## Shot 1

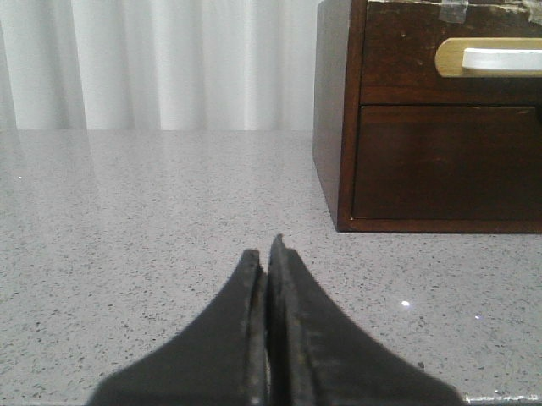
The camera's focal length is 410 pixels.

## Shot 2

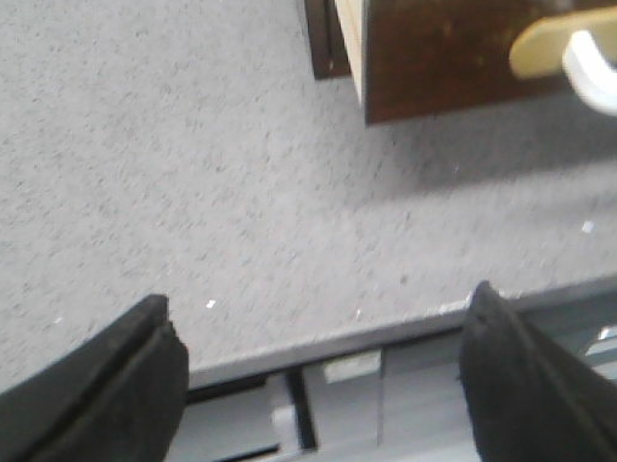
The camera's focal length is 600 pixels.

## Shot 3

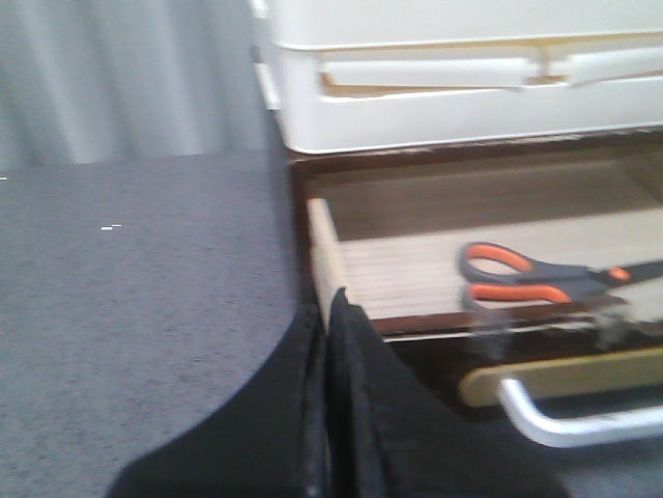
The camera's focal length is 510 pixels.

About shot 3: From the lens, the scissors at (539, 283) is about 35cm away.
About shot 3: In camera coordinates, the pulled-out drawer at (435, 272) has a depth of 37cm.
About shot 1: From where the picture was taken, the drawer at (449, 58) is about 32cm away.
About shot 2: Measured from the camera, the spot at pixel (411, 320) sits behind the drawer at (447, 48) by 13cm.
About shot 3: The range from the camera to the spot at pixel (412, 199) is 44cm.
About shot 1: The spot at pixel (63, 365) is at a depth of 23cm.
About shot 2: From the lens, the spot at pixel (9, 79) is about 44cm away.
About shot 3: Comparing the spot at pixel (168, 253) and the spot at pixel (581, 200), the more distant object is the spot at pixel (168, 253).
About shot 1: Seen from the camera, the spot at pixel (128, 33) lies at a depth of 73cm.
